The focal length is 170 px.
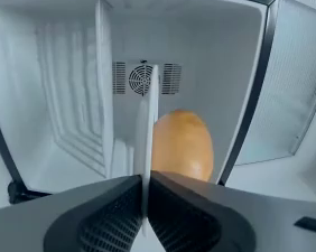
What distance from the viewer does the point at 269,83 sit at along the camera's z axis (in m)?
0.834

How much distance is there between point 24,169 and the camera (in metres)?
0.286

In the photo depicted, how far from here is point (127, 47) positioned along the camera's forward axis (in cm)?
36.5

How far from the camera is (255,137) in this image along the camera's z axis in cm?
103.7

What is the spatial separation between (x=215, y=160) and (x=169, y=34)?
0.302 metres

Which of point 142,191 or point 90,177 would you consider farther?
point 90,177

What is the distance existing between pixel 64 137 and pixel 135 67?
28.2 centimetres

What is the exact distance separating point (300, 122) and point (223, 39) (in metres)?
1.235

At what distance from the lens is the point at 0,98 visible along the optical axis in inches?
8.07

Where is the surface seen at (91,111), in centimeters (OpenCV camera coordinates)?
(-18.3, -3.6, 44.3)

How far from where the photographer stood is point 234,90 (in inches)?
10.51

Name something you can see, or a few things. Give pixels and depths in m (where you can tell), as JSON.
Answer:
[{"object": "food", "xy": [181, 146], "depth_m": 0.134}, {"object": "plate", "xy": [150, 117]}]

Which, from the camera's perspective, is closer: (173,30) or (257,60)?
(257,60)

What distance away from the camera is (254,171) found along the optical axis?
1192mm

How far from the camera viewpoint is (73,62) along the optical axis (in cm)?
35.9

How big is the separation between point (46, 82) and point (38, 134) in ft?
0.406

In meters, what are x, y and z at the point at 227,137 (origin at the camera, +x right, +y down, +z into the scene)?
(0.126, 0.023, 0.306)

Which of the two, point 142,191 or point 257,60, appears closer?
point 142,191
